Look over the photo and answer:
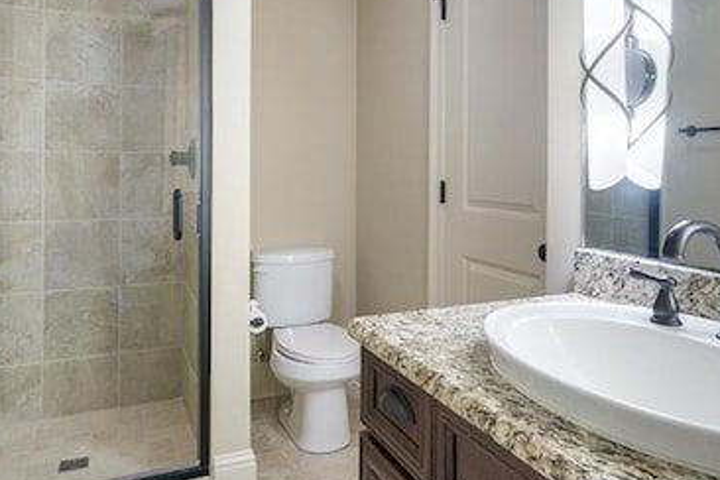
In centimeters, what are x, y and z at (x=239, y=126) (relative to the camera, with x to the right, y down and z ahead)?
(-41, -39, 188)

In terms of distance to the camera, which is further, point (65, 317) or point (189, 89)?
point (65, 317)

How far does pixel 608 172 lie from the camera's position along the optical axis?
4.10 ft

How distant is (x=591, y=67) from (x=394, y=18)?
1389mm

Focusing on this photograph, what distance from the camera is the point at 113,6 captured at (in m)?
2.45

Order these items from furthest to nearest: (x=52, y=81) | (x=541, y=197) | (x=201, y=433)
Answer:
(x=52, y=81) > (x=201, y=433) > (x=541, y=197)

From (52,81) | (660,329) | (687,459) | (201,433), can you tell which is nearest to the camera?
(687,459)

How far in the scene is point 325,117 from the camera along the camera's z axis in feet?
9.15

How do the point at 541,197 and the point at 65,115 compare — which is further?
the point at 65,115

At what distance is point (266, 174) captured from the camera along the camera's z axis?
2707 mm

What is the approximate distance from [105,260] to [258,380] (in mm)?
904

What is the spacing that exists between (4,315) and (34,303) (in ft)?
0.37

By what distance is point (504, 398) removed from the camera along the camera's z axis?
0.73 m

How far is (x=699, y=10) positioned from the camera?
1.04 m

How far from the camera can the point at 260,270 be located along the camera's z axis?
2509 mm

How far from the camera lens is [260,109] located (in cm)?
265

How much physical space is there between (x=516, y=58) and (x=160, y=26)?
162cm

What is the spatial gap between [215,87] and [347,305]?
57.1 inches

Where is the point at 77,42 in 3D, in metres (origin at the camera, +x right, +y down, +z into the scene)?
(-1.24, -0.88, 2.43)

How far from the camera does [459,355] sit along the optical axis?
882mm

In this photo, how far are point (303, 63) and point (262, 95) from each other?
269mm

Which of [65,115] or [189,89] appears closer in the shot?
[189,89]

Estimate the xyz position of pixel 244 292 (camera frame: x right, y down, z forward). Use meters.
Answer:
(-0.39, 0.17, 1.98)
